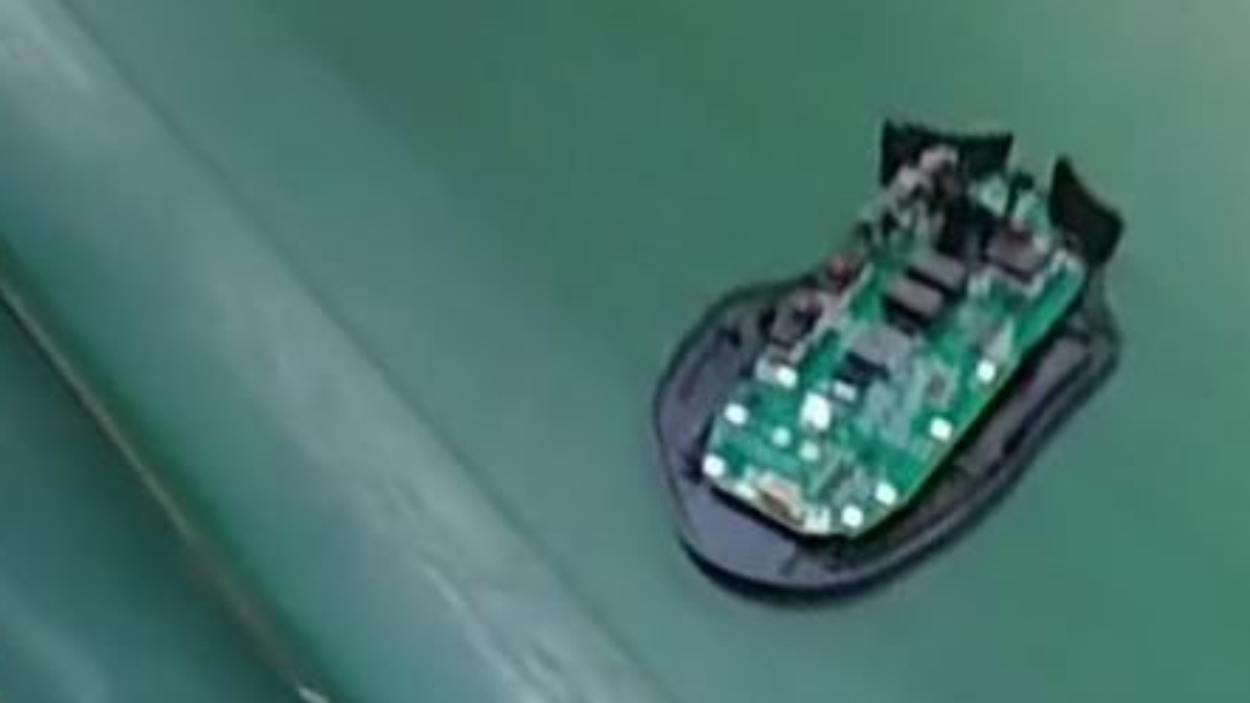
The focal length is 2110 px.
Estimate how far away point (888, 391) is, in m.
0.43
